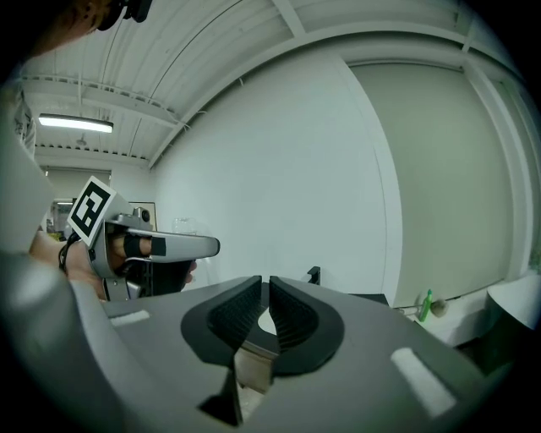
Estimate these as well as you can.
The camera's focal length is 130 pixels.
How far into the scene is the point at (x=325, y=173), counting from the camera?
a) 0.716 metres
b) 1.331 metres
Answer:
a)
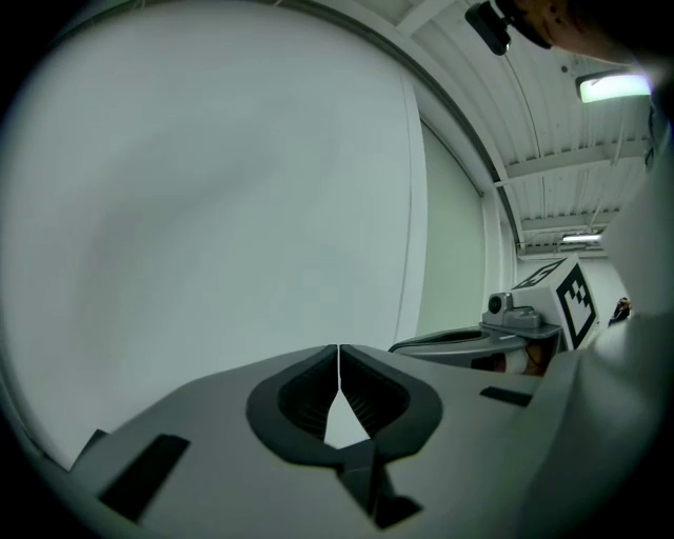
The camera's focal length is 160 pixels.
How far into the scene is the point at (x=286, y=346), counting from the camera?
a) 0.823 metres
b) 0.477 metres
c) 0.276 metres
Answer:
c)
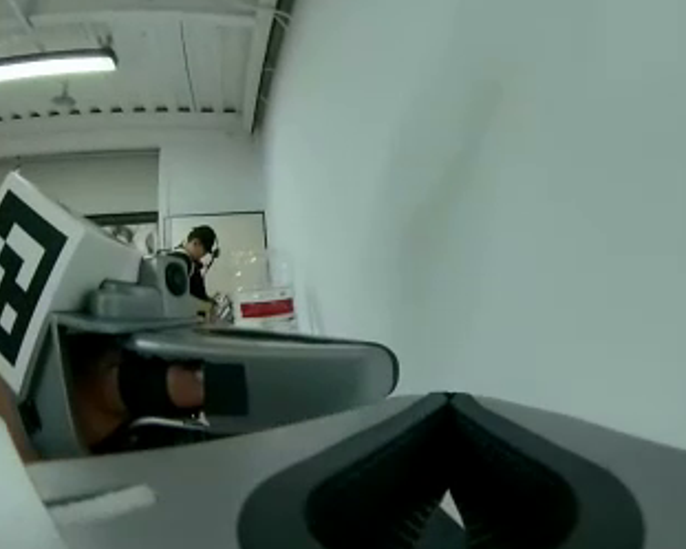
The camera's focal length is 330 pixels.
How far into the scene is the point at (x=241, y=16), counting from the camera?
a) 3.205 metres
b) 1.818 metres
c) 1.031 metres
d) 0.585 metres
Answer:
b)
